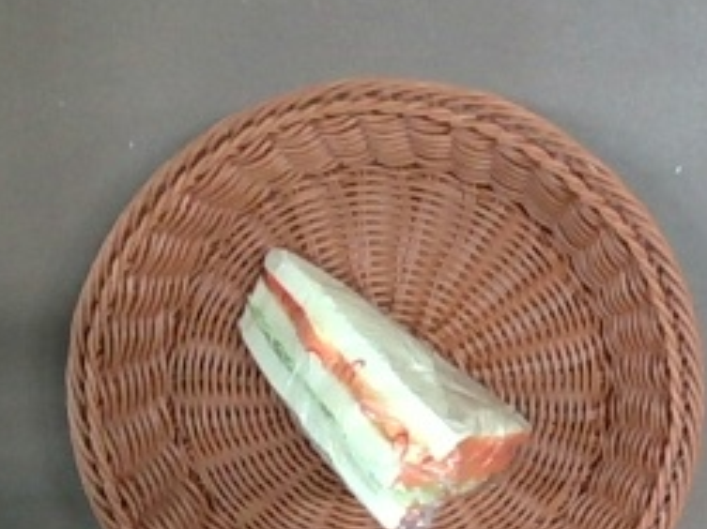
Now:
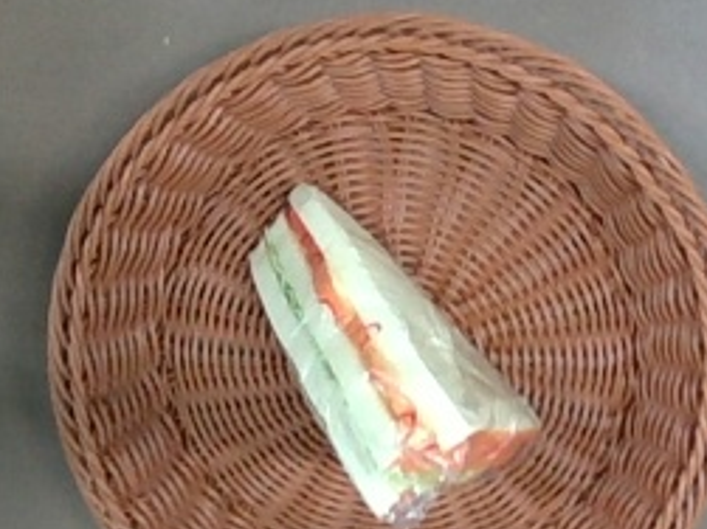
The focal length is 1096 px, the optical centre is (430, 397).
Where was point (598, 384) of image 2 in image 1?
[577, 380]
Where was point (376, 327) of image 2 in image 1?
[359, 363]
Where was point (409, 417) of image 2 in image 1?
[403, 437]
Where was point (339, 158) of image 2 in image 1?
[303, 220]
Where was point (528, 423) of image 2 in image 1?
[517, 427]
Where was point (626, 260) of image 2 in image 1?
[579, 263]
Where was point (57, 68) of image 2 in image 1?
[38, 188]
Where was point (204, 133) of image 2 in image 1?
[177, 220]
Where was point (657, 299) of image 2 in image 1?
[613, 293]
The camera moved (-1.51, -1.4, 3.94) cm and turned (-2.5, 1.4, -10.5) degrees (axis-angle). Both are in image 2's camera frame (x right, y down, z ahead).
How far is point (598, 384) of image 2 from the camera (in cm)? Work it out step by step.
Same point in image 1: (577, 380)
Lens distortion: small
With the camera's turn undone = (577, 380) rotated by (2.5, -1.4, 10.5) degrees = (555, 357)
Disparity in x = 555 − 598 = -43 px
Pixels from centre = 555 − 430 = 125 px
Depth = (focal length × move right − pixels from centre × move ahead) ÷ disparity = (1096 × (-1.51) − 125 × 3.94) ÷ (-43) = (-1654.96 − 492.5) ÷ (-43) = -2147.46 ÷ (-43) = 49.9 cm
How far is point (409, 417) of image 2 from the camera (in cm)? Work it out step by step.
Same point in image 1: (403, 437)
Lens distortion: small
With the camera's turn undone = (403, 437) rotated by (2.5, -1.4, 10.5) degrees = (374, 381)
Disparity in y = 381 − 417 = -36 px
Pixels from centre = 381 − 397 = -16 px
Depth = (focal length × move down − pixels from centre × move ahead) ÷ disparity = (1096 × (-1.4) − (-16) × 3.94) ÷ (-36) = (-1534.4 − (-63.04)) ÷ (-36) = -1471.36 ÷ (-36) = 40.9 cm
